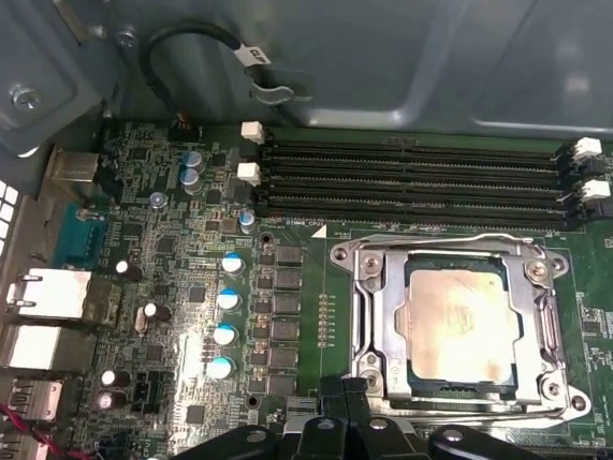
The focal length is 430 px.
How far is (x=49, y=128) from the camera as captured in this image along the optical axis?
0.473 feet

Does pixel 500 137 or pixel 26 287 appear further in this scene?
pixel 500 137

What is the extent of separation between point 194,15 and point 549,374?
187 mm

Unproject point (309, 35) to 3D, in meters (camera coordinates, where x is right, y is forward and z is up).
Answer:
(0.001, 0.158, 0.072)

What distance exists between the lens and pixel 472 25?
0.14 m

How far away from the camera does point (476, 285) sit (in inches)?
6.68

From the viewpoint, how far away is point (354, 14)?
0.15 metres

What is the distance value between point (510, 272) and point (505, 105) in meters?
0.07

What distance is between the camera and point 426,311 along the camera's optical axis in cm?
16.7

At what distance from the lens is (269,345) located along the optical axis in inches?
6.59

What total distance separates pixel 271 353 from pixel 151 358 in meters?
0.05

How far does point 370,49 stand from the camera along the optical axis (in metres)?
0.16

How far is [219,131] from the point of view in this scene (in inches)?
8.01

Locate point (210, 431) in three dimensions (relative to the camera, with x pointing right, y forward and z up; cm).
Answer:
(-3.6, 15.9, -7.6)

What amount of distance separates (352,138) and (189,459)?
0.492ft

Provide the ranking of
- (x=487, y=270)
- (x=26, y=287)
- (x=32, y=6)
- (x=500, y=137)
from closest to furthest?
(x=32, y=6), (x=26, y=287), (x=487, y=270), (x=500, y=137)

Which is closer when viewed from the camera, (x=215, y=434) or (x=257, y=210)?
(x=215, y=434)
